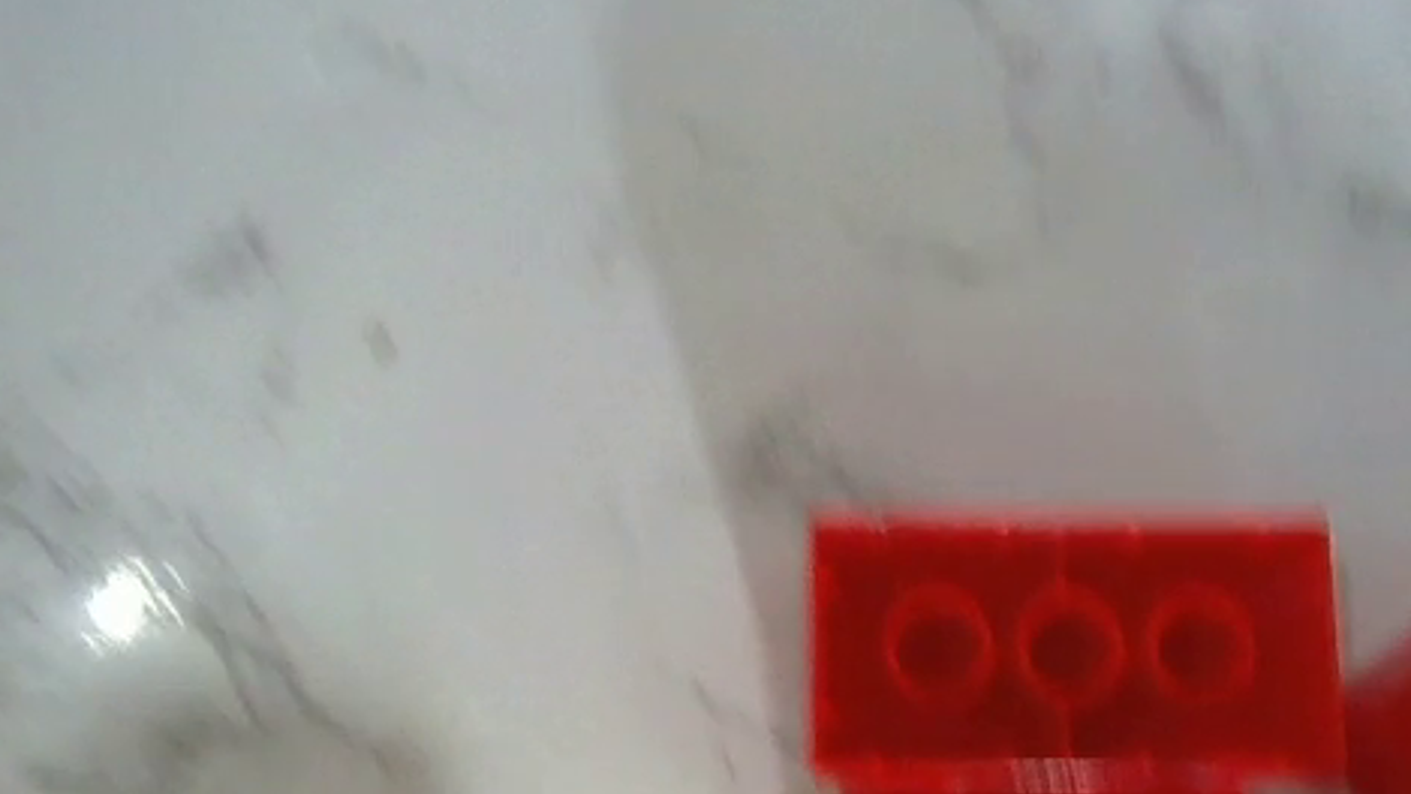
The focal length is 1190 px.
> width check, the longer red lego at 991,654 vs 2 cm: is it wider
Reply YES or NO.
YES
> how long is the longer red lego at 991,654 actually, not in the image
6 cm
